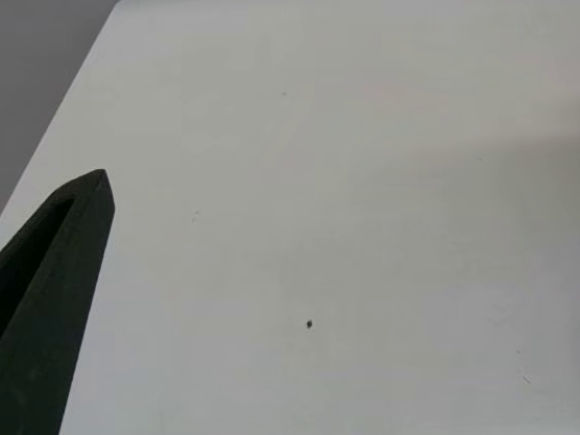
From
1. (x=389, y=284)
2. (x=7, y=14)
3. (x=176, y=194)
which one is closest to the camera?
(x=389, y=284)

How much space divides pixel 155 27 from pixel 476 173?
362 mm

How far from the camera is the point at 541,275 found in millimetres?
369

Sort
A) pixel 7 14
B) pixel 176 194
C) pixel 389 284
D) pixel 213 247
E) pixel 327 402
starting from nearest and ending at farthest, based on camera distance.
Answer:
pixel 327 402 → pixel 389 284 → pixel 213 247 → pixel 176 194 → pixel 7 14

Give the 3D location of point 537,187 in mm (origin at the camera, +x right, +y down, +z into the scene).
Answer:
(158, -19, 420)

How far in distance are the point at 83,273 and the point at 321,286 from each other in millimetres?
285

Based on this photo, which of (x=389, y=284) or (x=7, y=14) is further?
(x=7, y=14)

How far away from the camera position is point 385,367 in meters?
0.340

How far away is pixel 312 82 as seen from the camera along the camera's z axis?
543 mm

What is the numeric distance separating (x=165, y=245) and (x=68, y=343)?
33.2 cm

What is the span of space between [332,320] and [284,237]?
0.239 ft

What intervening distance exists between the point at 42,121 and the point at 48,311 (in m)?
0.805

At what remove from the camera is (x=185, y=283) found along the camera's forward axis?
1.320ft

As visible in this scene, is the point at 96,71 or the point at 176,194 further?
the point at 96,71

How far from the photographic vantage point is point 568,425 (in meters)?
0.302

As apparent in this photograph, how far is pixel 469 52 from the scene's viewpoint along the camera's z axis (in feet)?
1.789

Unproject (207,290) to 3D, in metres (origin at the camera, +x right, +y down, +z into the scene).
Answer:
(-0.048, 0.043, 0.396)

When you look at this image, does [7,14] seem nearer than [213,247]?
No

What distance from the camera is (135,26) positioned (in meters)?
0.656

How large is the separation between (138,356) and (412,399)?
0.148 meters

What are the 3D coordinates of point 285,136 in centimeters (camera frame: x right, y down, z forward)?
(-0.3, -6.0, 49.5)

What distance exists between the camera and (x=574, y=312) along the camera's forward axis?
0.347 meters

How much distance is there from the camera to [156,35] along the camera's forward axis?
0.635 meters
